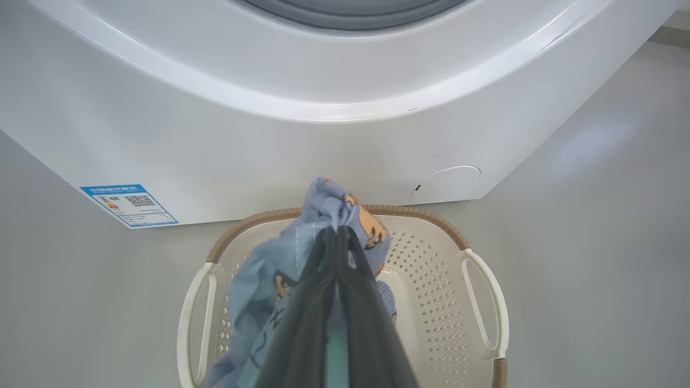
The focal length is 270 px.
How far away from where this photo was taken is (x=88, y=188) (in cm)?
27.4

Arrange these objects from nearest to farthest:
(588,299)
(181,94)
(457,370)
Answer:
(181,94) → (457,370) → (588,299)

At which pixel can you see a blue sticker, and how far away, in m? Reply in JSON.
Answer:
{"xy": [129, 205], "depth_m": 0.318}

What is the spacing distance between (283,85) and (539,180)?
53.4 cm

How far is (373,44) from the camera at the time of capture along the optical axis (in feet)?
0.70

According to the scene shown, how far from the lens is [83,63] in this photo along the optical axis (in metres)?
0.17

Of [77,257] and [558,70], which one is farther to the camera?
[77,257]

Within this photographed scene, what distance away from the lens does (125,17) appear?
0.16 metres

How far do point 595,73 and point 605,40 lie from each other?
0.143 ft

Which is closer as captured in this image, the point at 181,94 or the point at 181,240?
the point at 181,94

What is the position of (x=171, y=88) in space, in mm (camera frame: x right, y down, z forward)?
(-131, -74, 198)

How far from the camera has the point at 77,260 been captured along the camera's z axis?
350 mm

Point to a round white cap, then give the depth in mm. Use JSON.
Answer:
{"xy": [447, 183], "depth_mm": 412}

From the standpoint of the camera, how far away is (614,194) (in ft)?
1.69

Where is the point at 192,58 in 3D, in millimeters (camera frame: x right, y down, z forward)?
(-113, -96, 195)

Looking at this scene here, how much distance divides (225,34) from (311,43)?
0.206 ft

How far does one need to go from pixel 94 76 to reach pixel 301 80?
14.9cm

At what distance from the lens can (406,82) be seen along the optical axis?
0.25 m

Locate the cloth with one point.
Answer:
(329, 202)

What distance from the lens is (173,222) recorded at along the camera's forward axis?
0.38m

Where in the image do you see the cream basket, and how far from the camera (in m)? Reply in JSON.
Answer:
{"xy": [431, 218], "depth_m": 0.310}
